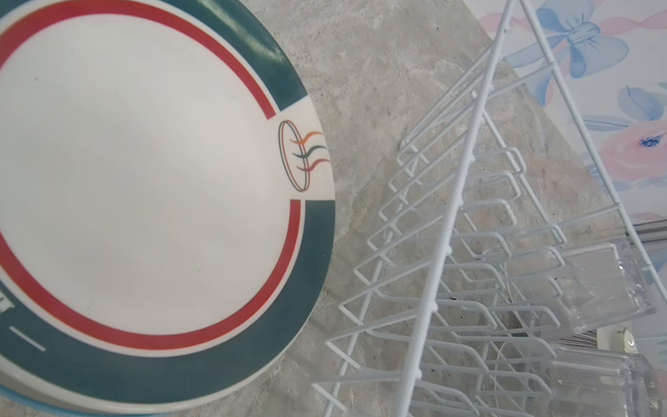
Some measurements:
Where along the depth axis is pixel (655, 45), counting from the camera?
0.576 metres

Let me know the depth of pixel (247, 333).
0.179 metres

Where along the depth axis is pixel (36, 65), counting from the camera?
0.144 metres

